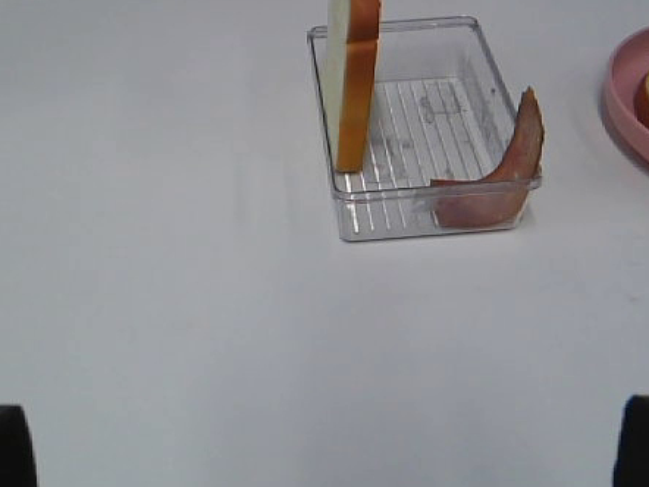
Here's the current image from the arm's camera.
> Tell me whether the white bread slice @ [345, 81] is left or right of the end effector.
Right, I think.
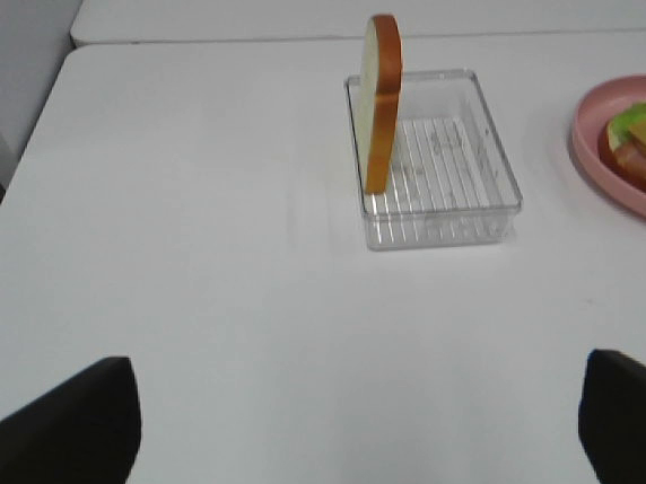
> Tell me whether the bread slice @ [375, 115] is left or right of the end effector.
Right, I think.
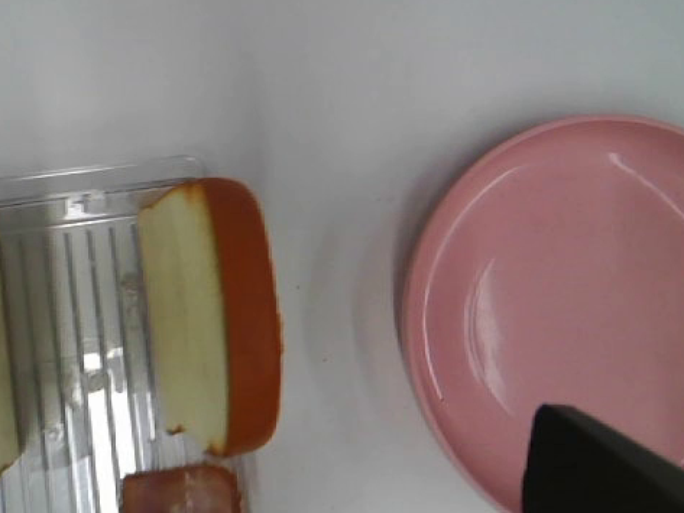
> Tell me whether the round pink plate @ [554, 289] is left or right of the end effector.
Right, I think.
